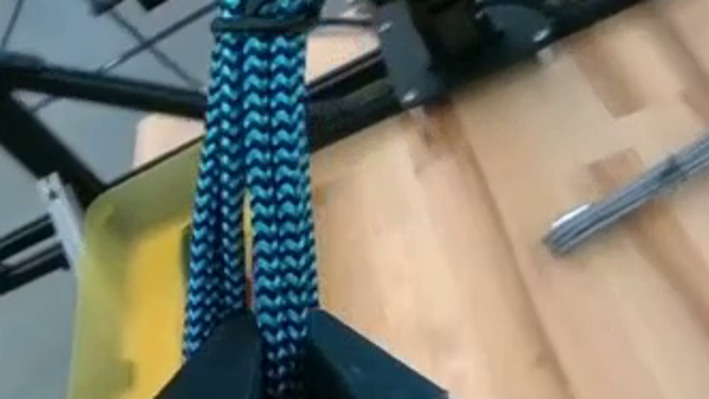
Q1. how much behind the surface at <680, 308> is the surface at <703, 116>
A. 0.07 m
B. 0.16 m
A1. A

Q2. How far is the surface at <385, 242> from me, looking through this camera?
A. 1.08 m
B. 1.54 m
C. 0.76 m
D. 0.54 m
A2. D

Q3. Would you say the surface at <423, 92> sits under 0.26 m away from the camera?
A. No
B. Yes
A3. A

Q4. Tell me the distance from the viewpoint to the surface at <592, 120>.
A. 0.53 m
B. 0.33 m
A4. A

Q5. Check: the surface at <137, 361> nearer than 0.7 m to camera?
A. Yes
B. No
A5. A

